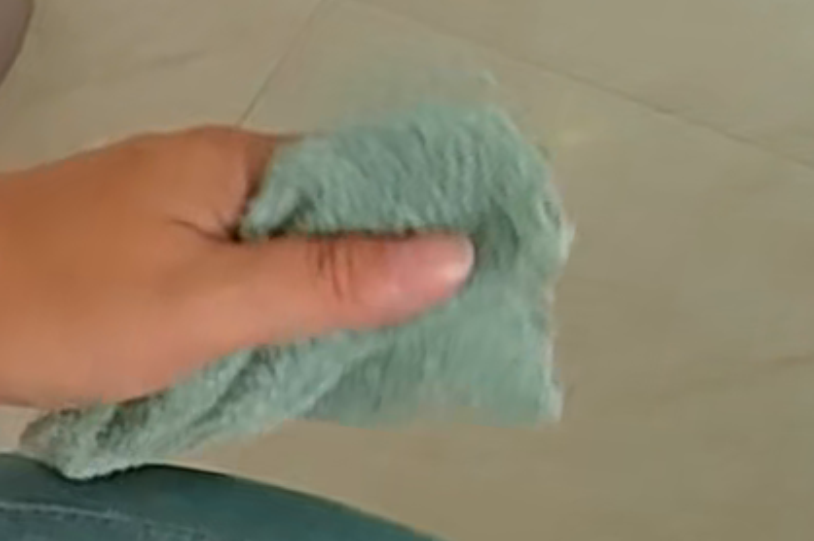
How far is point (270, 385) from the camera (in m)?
0.277
